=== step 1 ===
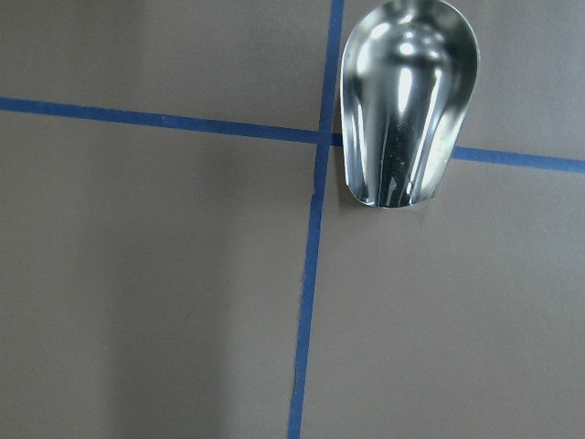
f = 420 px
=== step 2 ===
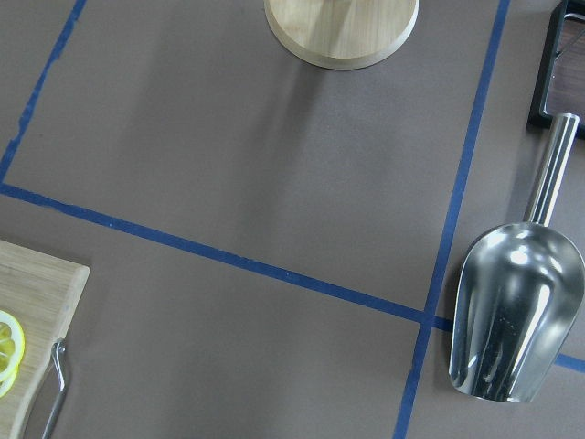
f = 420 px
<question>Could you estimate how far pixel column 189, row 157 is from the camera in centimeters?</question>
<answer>38.3</answer>
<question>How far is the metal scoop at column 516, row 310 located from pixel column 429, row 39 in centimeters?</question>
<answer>26.2</answer>
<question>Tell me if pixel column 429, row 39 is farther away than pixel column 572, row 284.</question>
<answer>yes</answer>
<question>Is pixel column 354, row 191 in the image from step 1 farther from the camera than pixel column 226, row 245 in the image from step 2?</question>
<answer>no</answer>
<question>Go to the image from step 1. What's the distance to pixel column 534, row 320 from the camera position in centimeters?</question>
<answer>33.9</answer>
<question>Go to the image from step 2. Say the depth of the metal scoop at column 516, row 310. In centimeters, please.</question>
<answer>32.8</answer>
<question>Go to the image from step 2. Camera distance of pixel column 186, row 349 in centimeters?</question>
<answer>35.2</answer>
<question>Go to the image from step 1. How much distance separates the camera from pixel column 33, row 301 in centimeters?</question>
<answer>32.3</answer>
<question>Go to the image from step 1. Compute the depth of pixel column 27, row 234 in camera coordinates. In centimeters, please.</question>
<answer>32.2</answer>
